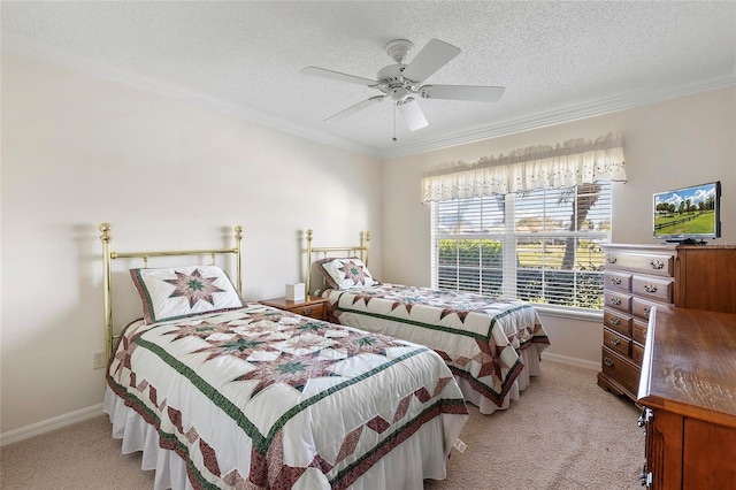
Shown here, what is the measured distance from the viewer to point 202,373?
4.96 feet

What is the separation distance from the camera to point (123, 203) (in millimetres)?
2535

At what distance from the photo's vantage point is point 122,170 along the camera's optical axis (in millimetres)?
2531

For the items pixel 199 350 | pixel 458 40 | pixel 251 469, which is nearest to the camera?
pixel 251 469

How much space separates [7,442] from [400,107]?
327cm

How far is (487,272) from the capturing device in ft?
12.9

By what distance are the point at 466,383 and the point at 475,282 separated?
1722 millimetres

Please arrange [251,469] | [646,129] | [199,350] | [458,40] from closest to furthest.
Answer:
[251,469] < [199,350] < [458,40] < [646,129]

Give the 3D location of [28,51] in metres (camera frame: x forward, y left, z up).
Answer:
(2.14, 2.13, 1.21)

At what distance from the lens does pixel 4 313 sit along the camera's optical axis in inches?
81.7

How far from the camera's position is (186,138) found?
288 cm

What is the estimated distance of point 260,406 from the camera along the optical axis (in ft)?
4.06

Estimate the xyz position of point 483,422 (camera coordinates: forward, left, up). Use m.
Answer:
(2.30, -0.78, -1.20)

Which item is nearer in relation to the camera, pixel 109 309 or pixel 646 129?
pixel 109 309

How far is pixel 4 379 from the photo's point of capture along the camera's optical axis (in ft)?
6.84

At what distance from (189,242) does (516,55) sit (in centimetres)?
288

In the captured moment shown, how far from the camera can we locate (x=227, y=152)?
3148 millimetres

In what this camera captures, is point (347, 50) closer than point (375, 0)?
No

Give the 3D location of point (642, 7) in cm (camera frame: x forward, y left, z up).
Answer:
(182, -146, 127)

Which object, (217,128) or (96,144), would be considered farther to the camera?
(217,128)

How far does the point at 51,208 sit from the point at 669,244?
159 inches

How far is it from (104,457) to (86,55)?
8.33 feet

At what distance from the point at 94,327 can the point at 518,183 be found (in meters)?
3.89
